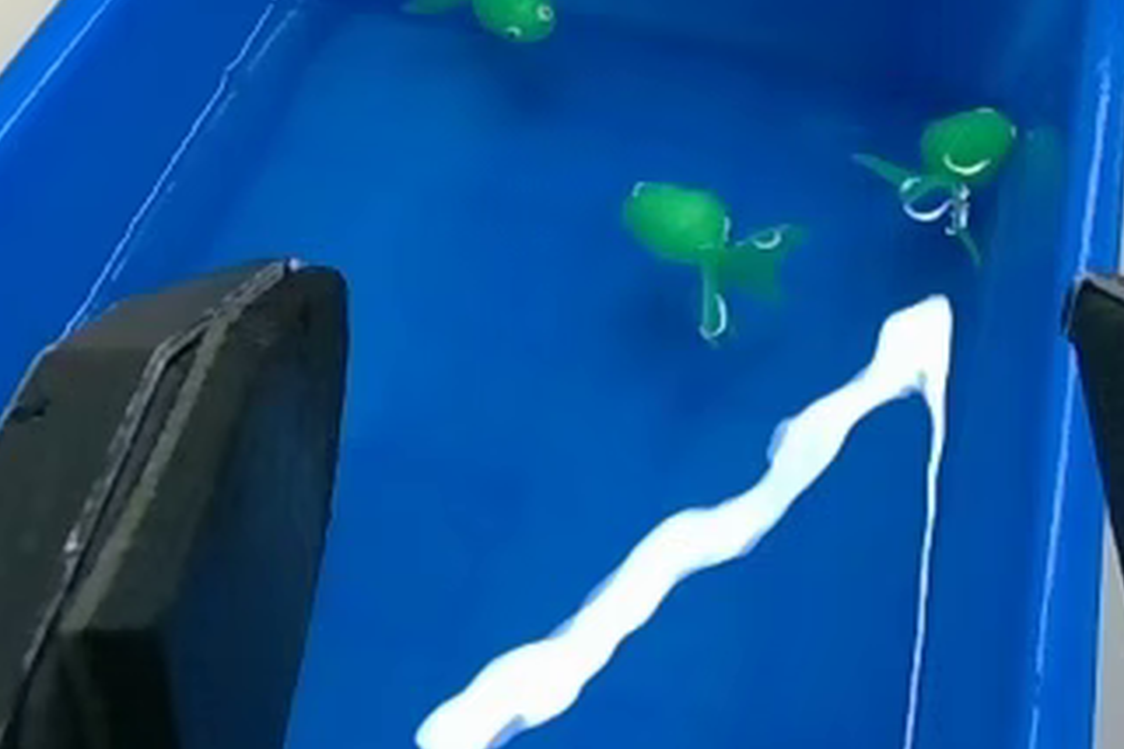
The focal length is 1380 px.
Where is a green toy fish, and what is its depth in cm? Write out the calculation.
Location: (961, 148)
Opposite edges: (911, 218), (980, 108)
Size in pixels = √((980 − 911)² + (218 − 108)²) = 130 px
Real size ≈ 3.0 cm
Distance = focal length × real size / size in pixels = 1380 × 3.0 / 130 = 31.8 cm
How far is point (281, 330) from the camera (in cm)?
7.9
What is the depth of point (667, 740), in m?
0.22
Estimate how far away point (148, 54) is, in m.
0.26
